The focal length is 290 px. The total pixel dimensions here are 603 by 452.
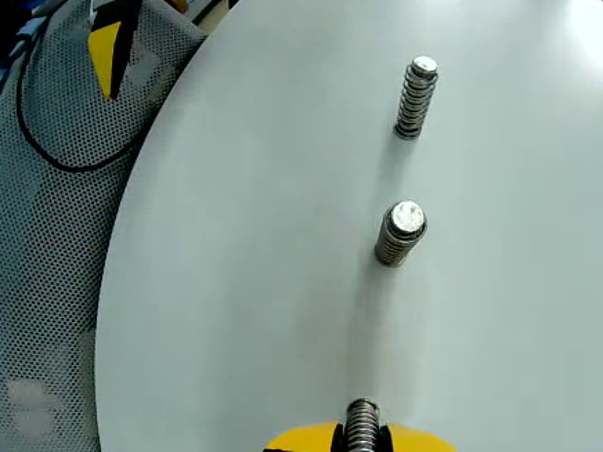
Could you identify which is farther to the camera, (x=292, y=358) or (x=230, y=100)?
(x=230, y=100)

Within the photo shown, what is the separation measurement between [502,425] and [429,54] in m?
0.26

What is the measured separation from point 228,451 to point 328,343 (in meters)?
0.09

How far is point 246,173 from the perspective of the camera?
0.584 feet

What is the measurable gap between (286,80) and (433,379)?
8.46 inches

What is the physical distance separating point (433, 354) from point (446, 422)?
0.04 metres

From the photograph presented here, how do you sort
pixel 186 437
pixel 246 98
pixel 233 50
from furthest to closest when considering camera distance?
pixel 233 50 > pixel 246 98 > pixel 186 437

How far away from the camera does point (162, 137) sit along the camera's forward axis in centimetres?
20.4

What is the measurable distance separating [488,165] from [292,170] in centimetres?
12.0

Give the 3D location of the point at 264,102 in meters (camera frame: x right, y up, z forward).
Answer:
(-0.028, 0.087, 0.194)

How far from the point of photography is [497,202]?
0.15 metres

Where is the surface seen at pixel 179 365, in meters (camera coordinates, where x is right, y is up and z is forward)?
(-0.077, -0.078, 0.152)

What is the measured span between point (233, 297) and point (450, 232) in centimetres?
12.5

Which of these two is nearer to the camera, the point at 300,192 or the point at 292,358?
the point at 292,358

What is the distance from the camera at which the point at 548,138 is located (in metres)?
0.15

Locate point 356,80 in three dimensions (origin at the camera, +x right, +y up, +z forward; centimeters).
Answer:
(3.3, 10.4, 18.7)

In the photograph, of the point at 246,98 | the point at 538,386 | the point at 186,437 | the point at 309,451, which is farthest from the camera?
the point at 246,98

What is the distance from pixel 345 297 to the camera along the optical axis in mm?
146

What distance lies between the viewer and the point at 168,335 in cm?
15.8

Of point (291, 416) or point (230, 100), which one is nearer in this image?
point (291, 416)

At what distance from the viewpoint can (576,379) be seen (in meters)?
0.10

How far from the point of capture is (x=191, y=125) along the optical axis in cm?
20.1

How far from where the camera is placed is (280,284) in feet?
0.51
